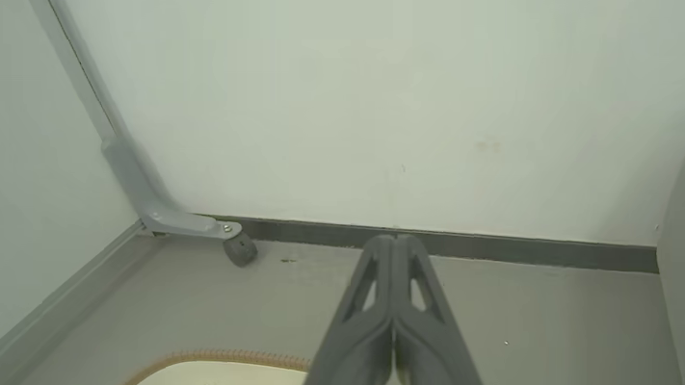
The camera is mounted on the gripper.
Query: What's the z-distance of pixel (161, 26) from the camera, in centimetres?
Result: It's about 75.2 centimetres away.
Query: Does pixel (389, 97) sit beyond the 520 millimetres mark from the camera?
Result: Yes
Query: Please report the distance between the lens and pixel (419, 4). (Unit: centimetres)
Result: I'd say 57.5 centimetres.
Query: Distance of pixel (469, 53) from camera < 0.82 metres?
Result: Yes
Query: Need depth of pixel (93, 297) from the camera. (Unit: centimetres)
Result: Roughly 86.6 centimetres from the viewpoint.
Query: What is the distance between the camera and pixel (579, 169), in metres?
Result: Maybe 0.600 metres.
